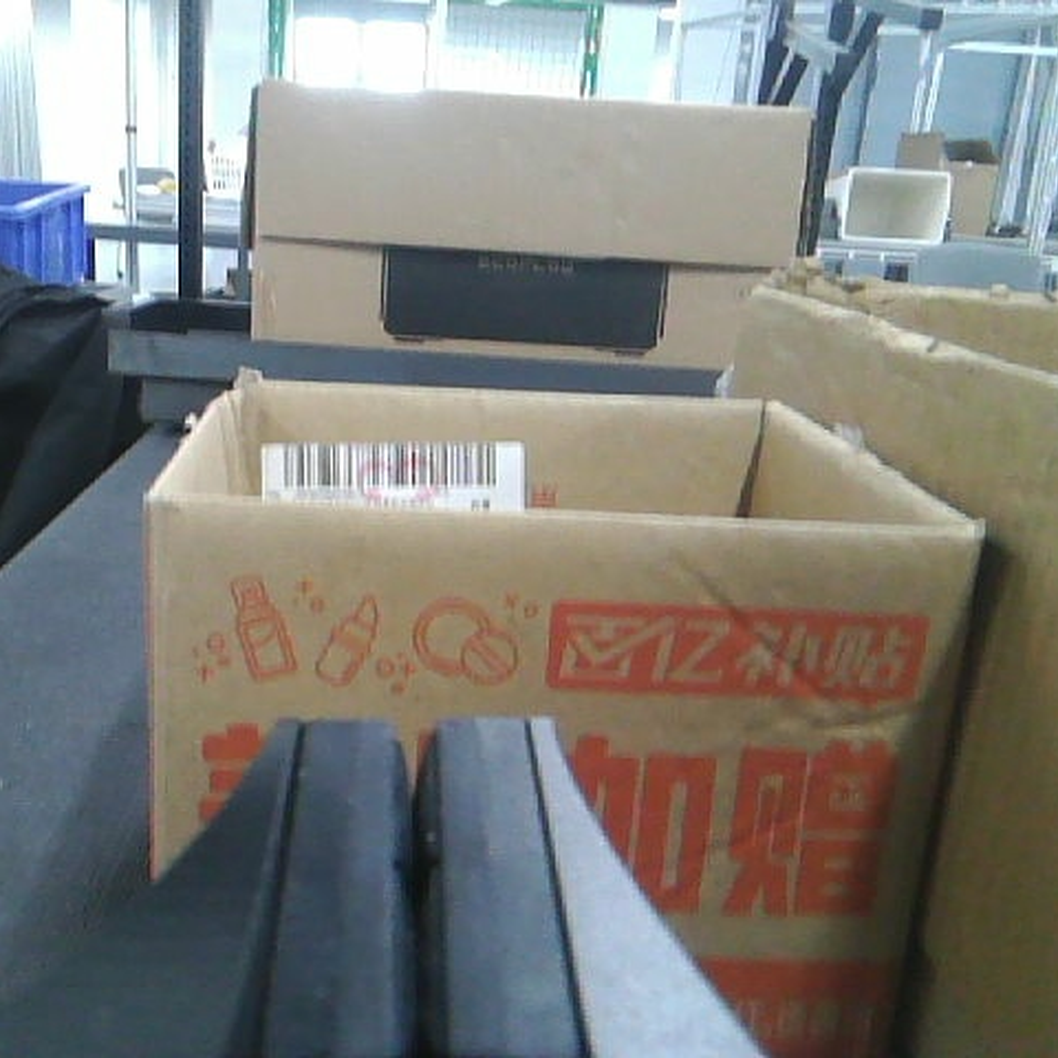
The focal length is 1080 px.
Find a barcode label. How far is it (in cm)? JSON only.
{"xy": [441, 474], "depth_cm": 36.4}
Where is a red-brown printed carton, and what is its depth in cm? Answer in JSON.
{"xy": [730, 600], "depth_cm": 23.0}
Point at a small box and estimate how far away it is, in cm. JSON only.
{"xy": [446, 221], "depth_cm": 89.8}
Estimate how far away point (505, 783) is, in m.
0.091
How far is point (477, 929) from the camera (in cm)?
7.3
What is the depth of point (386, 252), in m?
0.908
